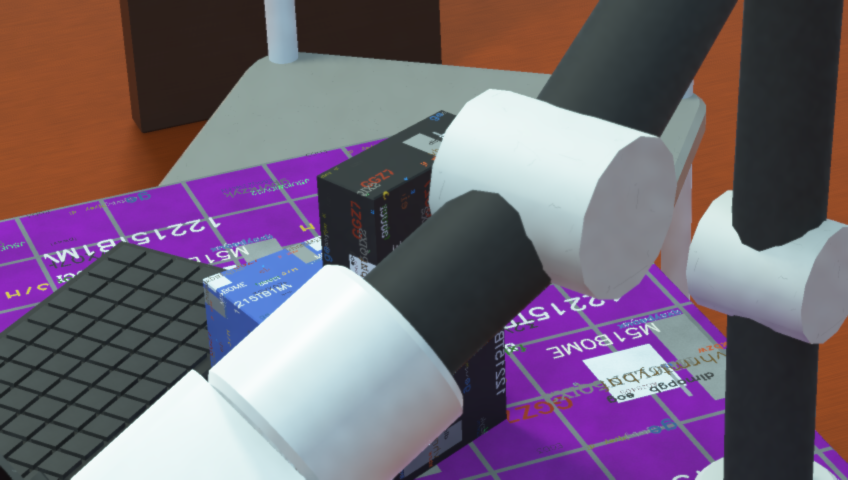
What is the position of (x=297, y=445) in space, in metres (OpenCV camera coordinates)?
(-0.039, 0.064, 0.787)

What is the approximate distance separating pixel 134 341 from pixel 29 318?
6.8 centimetres

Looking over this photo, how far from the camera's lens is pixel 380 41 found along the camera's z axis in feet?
11.035

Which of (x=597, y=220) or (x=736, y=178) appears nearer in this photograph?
(x=597, y=220)

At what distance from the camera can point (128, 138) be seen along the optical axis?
10.787 feet

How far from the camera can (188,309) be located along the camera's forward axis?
1.427 meters

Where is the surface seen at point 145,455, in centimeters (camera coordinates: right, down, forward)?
(-8.9, 6.9, 80.7)

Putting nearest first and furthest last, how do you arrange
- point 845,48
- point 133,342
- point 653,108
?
point 653,108 < point 133,342 < point 845,48

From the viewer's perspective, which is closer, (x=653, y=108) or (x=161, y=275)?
(x=653, y=108)

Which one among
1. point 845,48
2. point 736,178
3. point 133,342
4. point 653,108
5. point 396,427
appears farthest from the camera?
point 845,48

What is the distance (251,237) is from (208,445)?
73.1cm

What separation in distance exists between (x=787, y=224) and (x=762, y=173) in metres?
0.027

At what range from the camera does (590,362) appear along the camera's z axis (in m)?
1.396

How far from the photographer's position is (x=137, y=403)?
1345 millimetres

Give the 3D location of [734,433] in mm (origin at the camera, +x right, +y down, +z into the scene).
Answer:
(147, 91, 1198)

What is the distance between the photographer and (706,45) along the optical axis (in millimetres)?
905

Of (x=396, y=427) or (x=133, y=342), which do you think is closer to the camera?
(x=396, y=427)

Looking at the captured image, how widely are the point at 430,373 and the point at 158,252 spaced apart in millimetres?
709

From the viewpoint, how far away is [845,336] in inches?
110.42

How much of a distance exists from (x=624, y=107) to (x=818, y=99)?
0.279 meters

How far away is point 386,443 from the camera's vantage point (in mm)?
799

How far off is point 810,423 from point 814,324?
0.069m

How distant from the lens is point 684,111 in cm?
228.5
